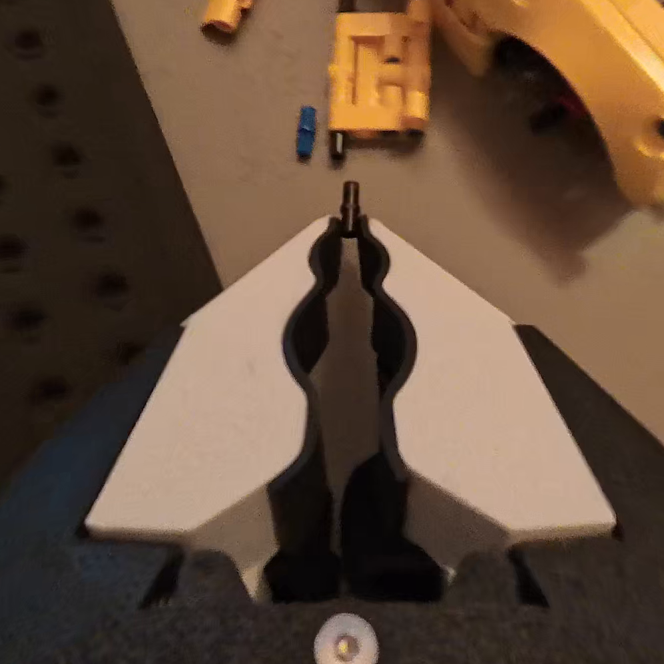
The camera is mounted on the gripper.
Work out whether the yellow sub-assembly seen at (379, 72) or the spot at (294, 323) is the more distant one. the yellow sub-assembly seen at (379, 72)
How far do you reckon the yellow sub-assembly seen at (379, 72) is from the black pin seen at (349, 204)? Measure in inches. ~2.0 inches
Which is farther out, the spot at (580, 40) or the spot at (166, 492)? the spot at (580, 40)
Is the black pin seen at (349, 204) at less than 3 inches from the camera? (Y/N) N
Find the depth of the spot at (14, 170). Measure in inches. ~6.3 inches
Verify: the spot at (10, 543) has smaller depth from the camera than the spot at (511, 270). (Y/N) Y
